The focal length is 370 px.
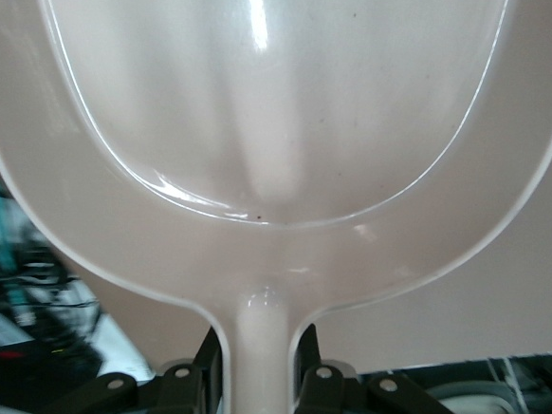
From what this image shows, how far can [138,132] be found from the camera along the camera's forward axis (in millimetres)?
173

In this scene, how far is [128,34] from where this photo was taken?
0.520 feet

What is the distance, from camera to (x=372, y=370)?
0.629 metres

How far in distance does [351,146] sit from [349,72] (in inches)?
1.26

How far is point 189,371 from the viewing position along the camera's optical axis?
0.117m

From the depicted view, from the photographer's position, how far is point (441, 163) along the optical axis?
0.536 feet

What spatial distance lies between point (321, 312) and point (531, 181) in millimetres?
88

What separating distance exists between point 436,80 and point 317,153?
6.0cm

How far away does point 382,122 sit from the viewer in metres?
0.166

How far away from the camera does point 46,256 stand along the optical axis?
49.6cm

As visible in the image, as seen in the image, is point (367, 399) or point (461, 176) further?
point (461, 176)

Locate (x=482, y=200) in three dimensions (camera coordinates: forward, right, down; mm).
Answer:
(139, 79, -2)

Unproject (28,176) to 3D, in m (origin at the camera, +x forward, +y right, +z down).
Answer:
(0.137, -0.091, -0.011)

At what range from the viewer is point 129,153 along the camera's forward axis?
0.574ft

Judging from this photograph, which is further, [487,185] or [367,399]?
[487,185]

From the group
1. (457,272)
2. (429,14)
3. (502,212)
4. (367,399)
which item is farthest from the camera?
(457,272)

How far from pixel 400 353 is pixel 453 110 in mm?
539

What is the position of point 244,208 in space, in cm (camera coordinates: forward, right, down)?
(18.0, -1.5, 0.1)

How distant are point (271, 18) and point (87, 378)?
0.697 m

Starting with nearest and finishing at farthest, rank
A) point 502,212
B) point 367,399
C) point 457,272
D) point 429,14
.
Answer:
point 367,399, point 502,212, point 429,14, point 457,272

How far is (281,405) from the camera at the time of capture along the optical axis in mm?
128

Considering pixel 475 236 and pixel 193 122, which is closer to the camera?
pixel 475 236

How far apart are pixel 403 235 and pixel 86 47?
0.157m
